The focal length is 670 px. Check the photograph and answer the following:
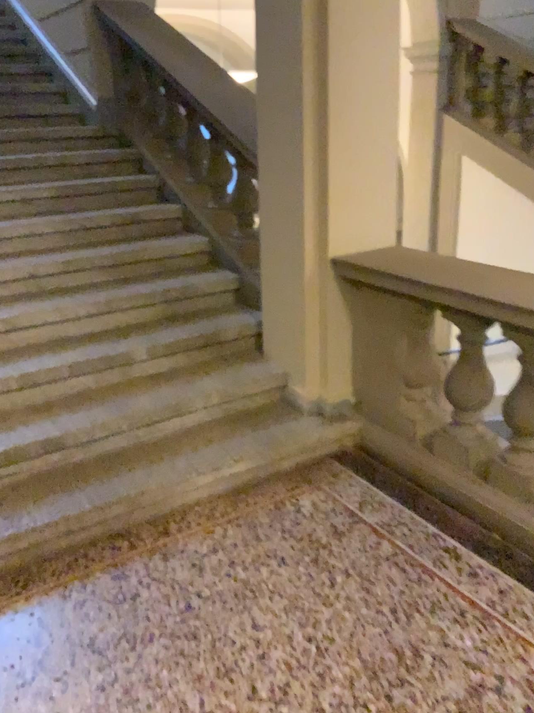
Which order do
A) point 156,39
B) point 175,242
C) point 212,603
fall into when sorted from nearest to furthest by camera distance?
point 212,603 < point 175,242 < point 156,39

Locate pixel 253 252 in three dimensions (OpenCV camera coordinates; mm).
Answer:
(-72, -550, 3547)

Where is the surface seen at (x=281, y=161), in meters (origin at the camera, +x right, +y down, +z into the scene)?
(0.06, -0.83, 2.83)

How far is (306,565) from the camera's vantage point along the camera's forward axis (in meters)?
2.30

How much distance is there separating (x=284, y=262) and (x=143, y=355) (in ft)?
2.57

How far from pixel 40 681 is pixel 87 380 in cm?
134

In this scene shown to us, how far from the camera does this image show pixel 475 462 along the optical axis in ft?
8.15

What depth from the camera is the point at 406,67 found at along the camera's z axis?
8.93ft

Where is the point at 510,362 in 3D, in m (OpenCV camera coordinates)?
(0.83, 0.02, 2.31)

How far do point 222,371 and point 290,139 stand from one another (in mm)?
1089

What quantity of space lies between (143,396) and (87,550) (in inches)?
28.8

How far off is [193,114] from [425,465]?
2495mm

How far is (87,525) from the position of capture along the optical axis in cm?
239

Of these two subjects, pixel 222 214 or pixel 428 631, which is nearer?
pixel 428 631

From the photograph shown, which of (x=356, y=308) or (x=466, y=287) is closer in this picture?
(x=466, y=287)

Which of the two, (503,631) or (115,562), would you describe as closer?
(503,631)

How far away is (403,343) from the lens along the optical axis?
2.70 meters

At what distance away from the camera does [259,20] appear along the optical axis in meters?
2.65

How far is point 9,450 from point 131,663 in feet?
3.34

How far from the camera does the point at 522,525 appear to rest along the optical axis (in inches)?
89.8

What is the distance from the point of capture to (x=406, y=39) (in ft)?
8.78

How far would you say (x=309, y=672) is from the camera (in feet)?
6.12

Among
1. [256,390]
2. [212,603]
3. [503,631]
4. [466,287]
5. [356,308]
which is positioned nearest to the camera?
[503,631]
